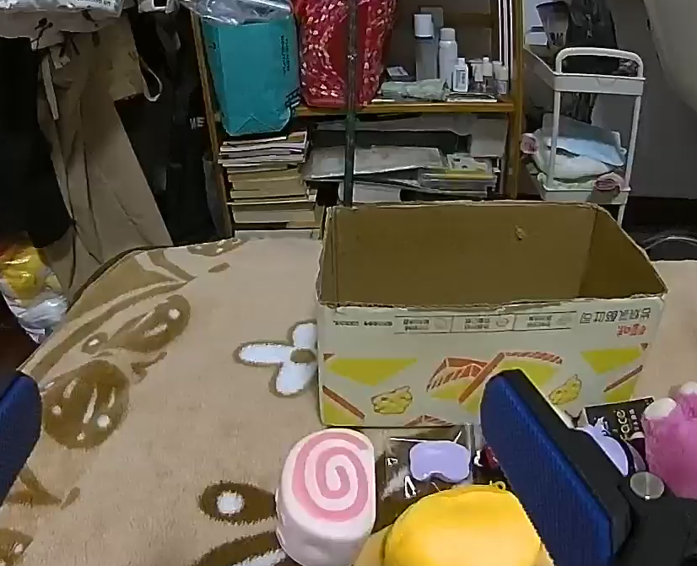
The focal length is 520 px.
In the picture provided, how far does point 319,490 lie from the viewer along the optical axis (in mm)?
274

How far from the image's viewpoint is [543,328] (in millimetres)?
316

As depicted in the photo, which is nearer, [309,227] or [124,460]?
[124,460]

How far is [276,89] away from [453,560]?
95.6cm

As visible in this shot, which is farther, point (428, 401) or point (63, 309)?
point (63, 309)

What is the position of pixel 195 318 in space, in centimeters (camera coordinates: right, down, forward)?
(-14.8, 3.6, 49.2)

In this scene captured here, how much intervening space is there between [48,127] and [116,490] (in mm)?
862

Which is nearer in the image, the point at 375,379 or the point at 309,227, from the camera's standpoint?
the point at 375,379

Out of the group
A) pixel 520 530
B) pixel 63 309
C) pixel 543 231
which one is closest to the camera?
pixel 520 530

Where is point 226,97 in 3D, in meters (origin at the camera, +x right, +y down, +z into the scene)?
(-0.248, -0.386, 1.013)

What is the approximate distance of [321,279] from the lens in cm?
33.9

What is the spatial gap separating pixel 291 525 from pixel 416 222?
266mm

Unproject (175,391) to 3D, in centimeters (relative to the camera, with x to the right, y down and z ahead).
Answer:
(-14.0, 9.3, 40.8)

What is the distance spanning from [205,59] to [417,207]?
0.77m

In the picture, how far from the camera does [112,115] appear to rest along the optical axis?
3.210ft

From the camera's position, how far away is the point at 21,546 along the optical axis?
27.9 cm

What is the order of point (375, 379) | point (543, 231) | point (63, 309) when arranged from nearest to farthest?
1. point (375, 379)
2. point (543, 231)
3. point (63, 309)

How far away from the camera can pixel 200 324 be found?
48.4 cm

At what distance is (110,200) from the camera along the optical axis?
42.13 inches

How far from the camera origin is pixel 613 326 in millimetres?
317

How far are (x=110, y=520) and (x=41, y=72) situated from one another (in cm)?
90.0

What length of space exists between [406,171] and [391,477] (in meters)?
0.91

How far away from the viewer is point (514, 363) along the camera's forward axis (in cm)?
33.5
